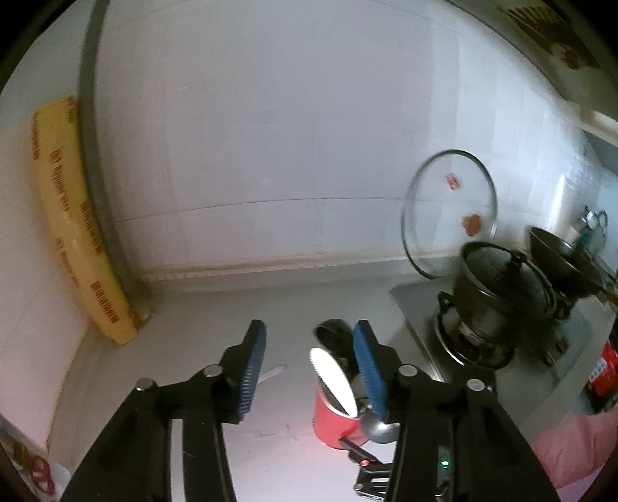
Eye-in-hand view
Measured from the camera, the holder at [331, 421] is 0.181 metres away.
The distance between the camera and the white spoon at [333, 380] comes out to 0.155 metres.
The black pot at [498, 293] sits 0.253 metres from the camera.
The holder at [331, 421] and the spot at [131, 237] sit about 0.515 metres from each other.
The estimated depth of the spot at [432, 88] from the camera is 0.330 metres.
